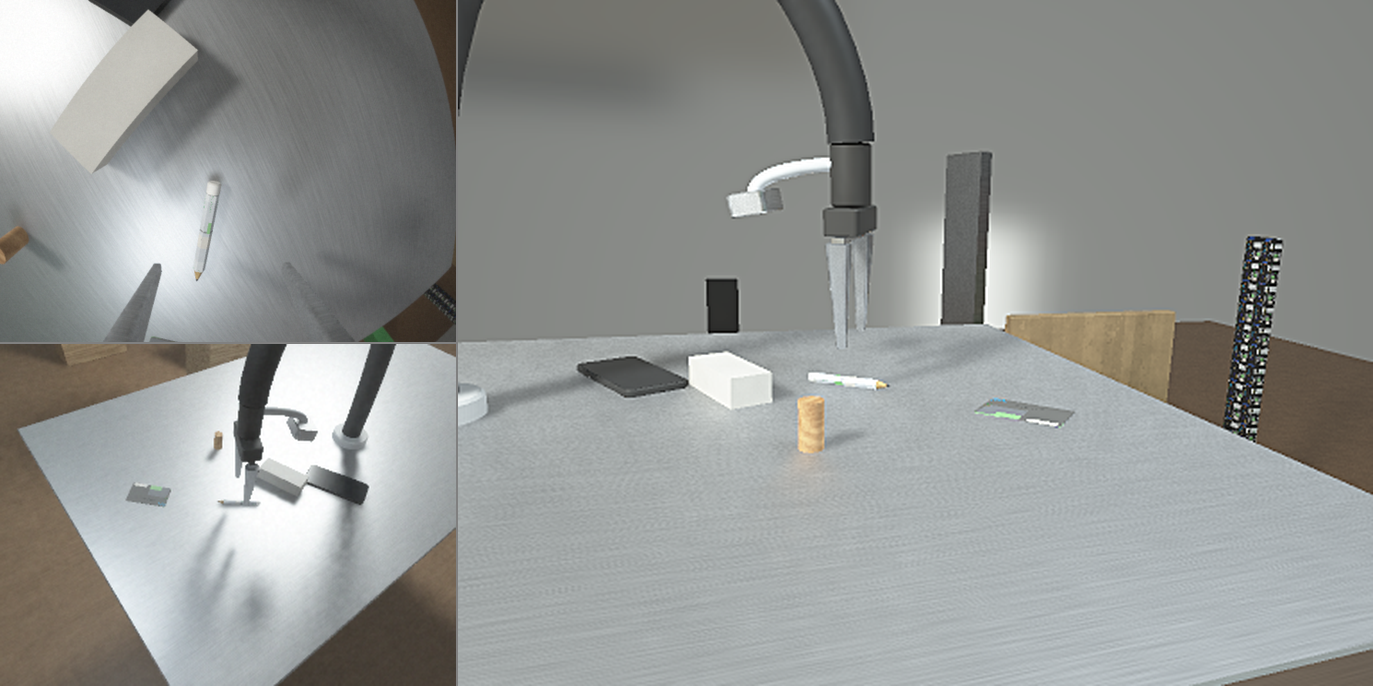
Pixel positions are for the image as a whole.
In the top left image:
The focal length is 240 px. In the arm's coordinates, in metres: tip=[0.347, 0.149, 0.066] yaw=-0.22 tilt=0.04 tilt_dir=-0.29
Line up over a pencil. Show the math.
Pencil: at (206, 227)
Going straight down, the gripper lands at: (217, 233)
Error right in the image ≈ -0.010 m
Error up in the image ≈ 0.011 m
Image right, in the arm's axes = (cos(yaw), sin(yaw)) = (cos(-0.22), sin(-0.22)) = (0.976, -0.218)
Image up, in the arm's axes = (-sin(yaw), cos(yaw)) = (0.218, 0.976)
Move = error right * image right + error up * image up = -0.010 * (0.976, -0.218) + 0.011 * (0.218, 0.976) = (-0.007, 0.013) m
Target = tip + move = (0.347, 0.149) + (-0.007, 0.013) = (0.340, 0.162) m
Distance to move = sqrt((-0.007)^2 + 0.013^2) = 0.015 m
Already lined up (within 0.02 m)? 0.015 < 0.02, so yes
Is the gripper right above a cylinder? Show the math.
Cylinder: at (9, 244)
Going straight down, the gripper lands at: (217, 233)
Error right in the image ≈ -0.190 m
Error up in the image ≈ -0.012 m
Image right, in the arm's axes = (cos(yaw), sin(yaw)) = (cos(-0.22), sin(-0.22)) = (0.976, -0.218)
Image up, in the arm's axes = (-sin(yaw), cos(yaw)) = (0.218, 0.976)
Move = error right * image right + error up * image up = -0.190 * (0.976, -0.218) + (-0.012) * (0.218, 0.976) = (-0.188, 0.030) m
Target = tip + move = (0.347, 0.149) + (-0.188, 0.030) = (0.159, 0.179) m
Distance to move = sqrt((-0.188)^2 + 0.030^2) = 0.190 m
Lined up (within 0.02 m)? 0.190 >= 0.02, so no
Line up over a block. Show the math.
Block: at (123, 90)
Going straight down, the gripper lands at: (217, 233)
Error right in the image ≈ -0.063 m
Error up in the image ≈ 0.111 m
Image right, in the arm's axes = (cos(yaw), sin(yaw)) = (cos(-0.22), sin(-0.22)) = (0.976, -0.218)
Image up, in the arm's axes = (-sin(yaw), cos(yaw)) = (0.218, 0.976)
Move = error right * image right + error up * image up = -0.063 * (0.976, -0.218) + 0.111 * (0.218, 0.976) = (-0.037, 0.122) m
Target = tip + move = (0.347, 0.149) + (-0.037, 0.122) = (0.310, 0.271) m
Distance to move = sqrt((-0.037)^2 + 0.122^2) = 0.127 m
Already lined up (within 0.02 m)? 0.127 >= 0.02, so no
